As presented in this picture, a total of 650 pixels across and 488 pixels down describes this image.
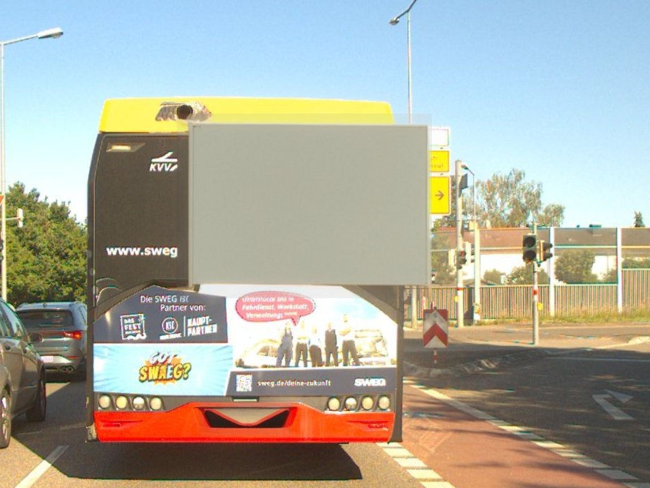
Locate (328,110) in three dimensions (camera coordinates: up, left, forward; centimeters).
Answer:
(101, -2, 922)

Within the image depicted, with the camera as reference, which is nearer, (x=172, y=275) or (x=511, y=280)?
(x=172, y=275)

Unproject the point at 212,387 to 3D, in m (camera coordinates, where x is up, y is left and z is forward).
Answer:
(-1.07, 0.89, 8.97)

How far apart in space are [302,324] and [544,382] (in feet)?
42.8

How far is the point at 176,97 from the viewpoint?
9134mm

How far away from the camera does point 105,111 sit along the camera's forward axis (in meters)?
9.03

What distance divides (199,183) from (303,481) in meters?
2.53

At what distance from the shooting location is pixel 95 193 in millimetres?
9001

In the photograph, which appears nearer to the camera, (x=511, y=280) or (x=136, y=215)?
(x=136, y=215)

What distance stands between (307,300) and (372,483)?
5.61ft

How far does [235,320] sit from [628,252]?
73898 millimetres

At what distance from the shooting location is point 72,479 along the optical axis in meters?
9.50

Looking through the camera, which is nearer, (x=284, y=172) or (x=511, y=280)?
(x=284, y=172)

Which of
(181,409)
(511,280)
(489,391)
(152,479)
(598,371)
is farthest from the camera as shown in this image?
(511,280)

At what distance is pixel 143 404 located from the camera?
8.97 m

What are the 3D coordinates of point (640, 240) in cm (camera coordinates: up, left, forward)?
(17, -1799, 6720)

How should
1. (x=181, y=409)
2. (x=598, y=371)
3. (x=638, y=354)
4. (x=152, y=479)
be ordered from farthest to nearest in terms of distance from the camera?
(x=638, y=354) → (x=598, y=371) → (x=152, y=479) → (x=181, y=409)

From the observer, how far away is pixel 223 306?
9005mm

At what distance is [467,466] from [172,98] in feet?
14.0

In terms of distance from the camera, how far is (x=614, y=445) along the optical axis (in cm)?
1240

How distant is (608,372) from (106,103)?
16682mm

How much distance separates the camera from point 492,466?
1060cm

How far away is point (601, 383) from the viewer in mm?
20990
